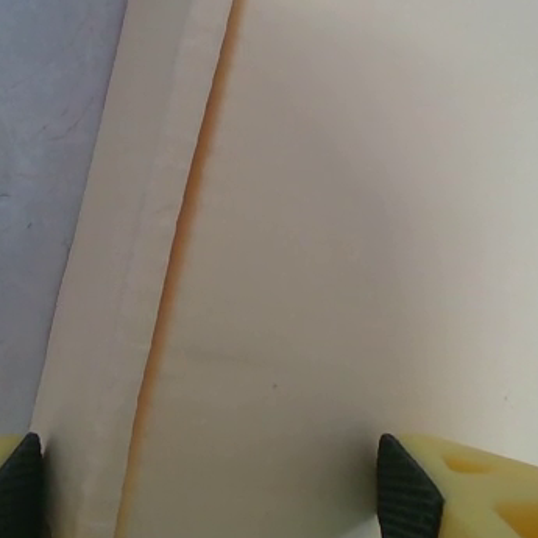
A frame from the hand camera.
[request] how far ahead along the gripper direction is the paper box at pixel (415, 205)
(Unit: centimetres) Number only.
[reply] 1.8
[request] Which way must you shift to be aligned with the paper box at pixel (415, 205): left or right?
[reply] right
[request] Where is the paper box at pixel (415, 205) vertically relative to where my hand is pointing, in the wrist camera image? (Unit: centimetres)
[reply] up: 3.5
